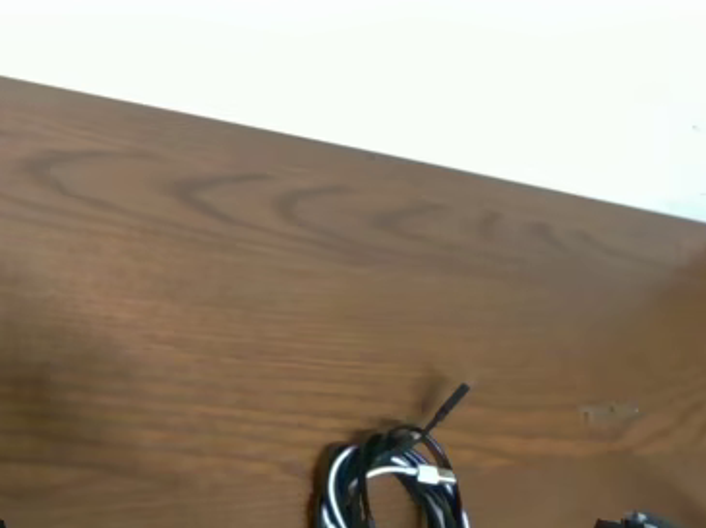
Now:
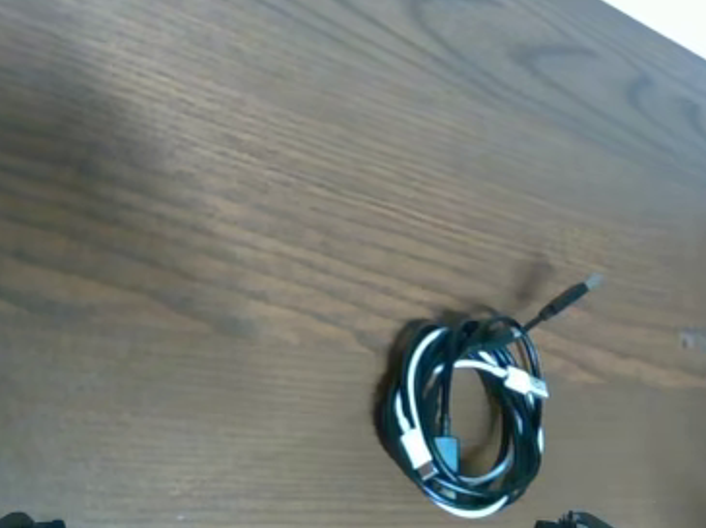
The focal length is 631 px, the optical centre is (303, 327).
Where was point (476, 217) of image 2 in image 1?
[368, 352]
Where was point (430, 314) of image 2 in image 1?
[343, 437]
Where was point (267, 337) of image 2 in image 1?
[205, 483]
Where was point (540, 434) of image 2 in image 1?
[464, 515]
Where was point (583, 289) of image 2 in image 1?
[465, 389]
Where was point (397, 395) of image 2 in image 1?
[323, 507]
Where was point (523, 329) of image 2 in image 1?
[423, 432]
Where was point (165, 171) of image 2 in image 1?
[102, 371]
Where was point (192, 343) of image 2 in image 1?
[142, 499]
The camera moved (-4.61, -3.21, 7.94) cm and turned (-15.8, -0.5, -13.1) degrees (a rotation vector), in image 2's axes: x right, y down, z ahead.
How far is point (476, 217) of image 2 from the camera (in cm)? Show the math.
Match in image 1: (368, 352)
Lens distortion: small
With the camera's turn undone = (368, 352) rotated by (15.8, 0.5, 13.1) degrees = (388, 192)
Shift in x = 388 - 476 = -88 px
Pixels from centre = 388 - 303 = 85 px
Depth = (focal length * move right - pixels from centre * move ahead) / shift = (631 * (-4.61) - 85 * 7.94) / (-88) = (-2908.91 - 674.9) / (-88) = -3583.81 / (-88) = 40.7 cm
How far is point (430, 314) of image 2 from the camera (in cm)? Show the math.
Match in image 1: (343, 437)
Lens distortion: small
With the camera's turn undone = (343, 437) rotated by (15.8, 0.5, 13.1) degrees = (342, 270)
Shift in x = 342 - 430 = -88 px
Pixels from centre = 342 - 303 = 39 px
Depth = (focal length * move right - pixels from centre * move ahead) / shift = (631 * (-4.61) - 39 * 7.94) / (-88) = (-2908.91 - 309.66) / (-88) = -3218.57 / (-88) = 36.6 cm
